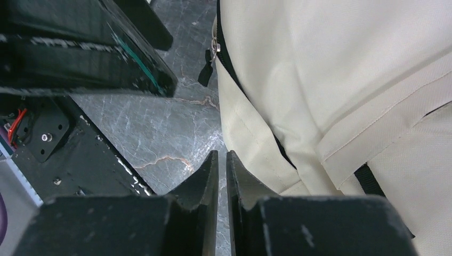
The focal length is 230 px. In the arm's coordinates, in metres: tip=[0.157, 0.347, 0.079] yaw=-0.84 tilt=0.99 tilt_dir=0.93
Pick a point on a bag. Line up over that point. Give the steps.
Bag: at (335, 69)
Spot straight below the gripper: (244, 151)
Error right in the image ≈ 0.077 m
Error up in the image ≈ 0.065 m
Image right, in the arm's axes = (cos(yaw), sin(yaw)) = (cos(-0.84), sin(-0.84)) = (0.667, -0.745)
Image up, in the arm's axes = (-sin(yaw), cos(yaw)) = (0.745, 0.667)
Move = error right × image right + error up × image up = 0.077 × (0.667, -0.745) + 0.065 × (0.745, 0.667) = (0.100, -0.014) m
Target = tip + move = (0.157, 0.347) + (0.100, -0.014) = (0.257, 0.333) m
Length of the move = √(0.100² + (-0.014)²) = 0.101 m
Already lined up (within 0.02 m)? 0.101 ≥ 0.02, so no
